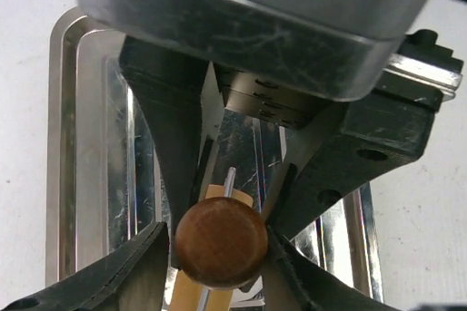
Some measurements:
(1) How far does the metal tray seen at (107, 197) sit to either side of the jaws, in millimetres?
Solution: left by 94mm
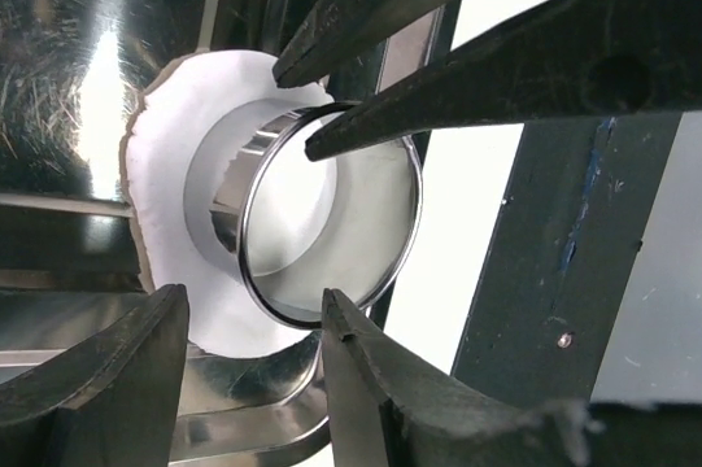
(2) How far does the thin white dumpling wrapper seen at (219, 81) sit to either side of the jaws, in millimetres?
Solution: left by 10mm
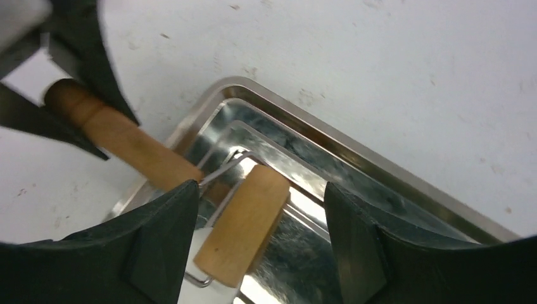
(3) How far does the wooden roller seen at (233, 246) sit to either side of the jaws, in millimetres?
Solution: left by 21mm
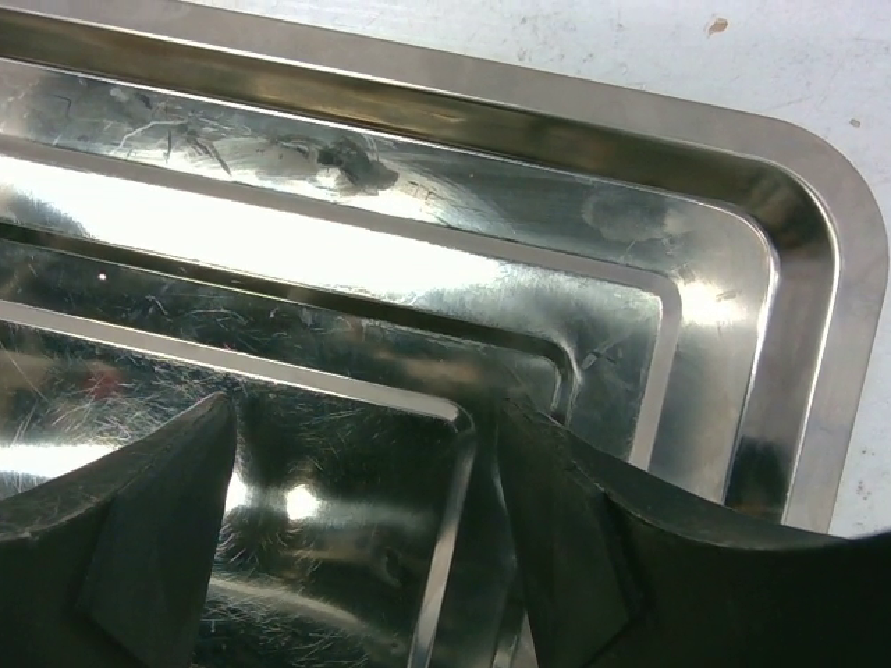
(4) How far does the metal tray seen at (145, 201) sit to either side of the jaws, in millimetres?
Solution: left by 57mm
